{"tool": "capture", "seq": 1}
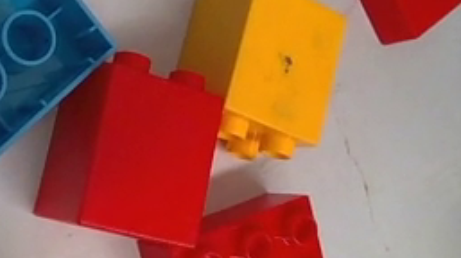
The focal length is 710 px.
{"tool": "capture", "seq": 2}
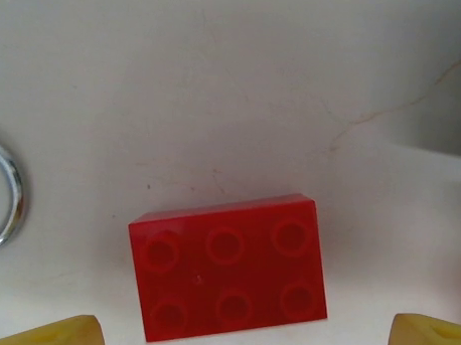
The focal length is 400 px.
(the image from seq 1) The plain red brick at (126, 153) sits 0.164m from the camera.
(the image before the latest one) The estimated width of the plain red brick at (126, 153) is 0.042m.
